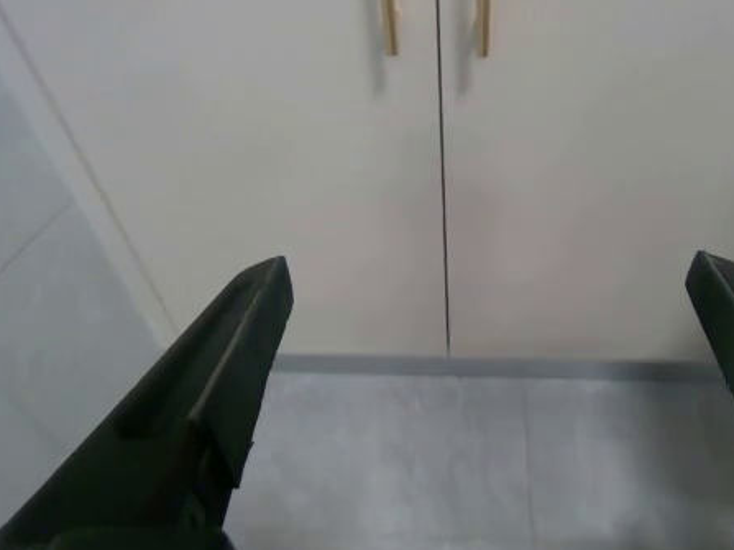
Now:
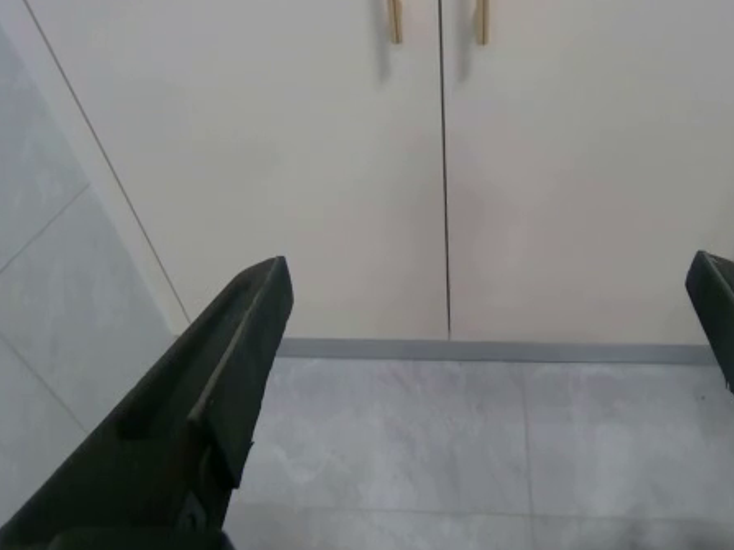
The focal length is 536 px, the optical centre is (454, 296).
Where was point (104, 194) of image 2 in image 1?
[88, 208]
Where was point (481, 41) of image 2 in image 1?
[482, 54]
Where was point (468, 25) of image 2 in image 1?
[468, 35]
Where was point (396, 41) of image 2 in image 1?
[392, 53]
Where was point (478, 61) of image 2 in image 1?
[478, 72]
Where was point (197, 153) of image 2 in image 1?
[185, 166]
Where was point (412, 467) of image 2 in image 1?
[411, 488]
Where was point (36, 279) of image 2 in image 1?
[15, 299]
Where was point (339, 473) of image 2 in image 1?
[334, 494]
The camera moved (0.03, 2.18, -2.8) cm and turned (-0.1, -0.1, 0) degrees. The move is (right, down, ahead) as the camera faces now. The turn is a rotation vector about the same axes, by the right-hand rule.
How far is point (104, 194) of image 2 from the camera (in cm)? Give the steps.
Match in image 1: (88, 208)
Lens distortion: small
With the camera's turn undone = (88, 208) rotated by (0.1, 0.1, 0) degrees = (89, 207)
Disparity in x = 89 - 104 = -15 px
Pixels from centre = 89 - 454 = -365 px
Depth = (focal length × move right - pixels from centre × move ahead) / disparity = (536 × 0.03 - (-365) × (-2.8)) / (-15) = (16.08 - 1022) / (-15) = -1005.92 / (-15) = 67.1 cm
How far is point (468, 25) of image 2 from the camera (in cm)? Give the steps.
Match in image 1: (468, 35)
Lens distortion: small
With the camera's turn undone = (468, 35) rotated by (0.1, 0.1, 0) degrees = (469, 34)
Disparity in y = 34 - 25 = 9 px, too small to triangulate
Depth ≈ 52.0 cm
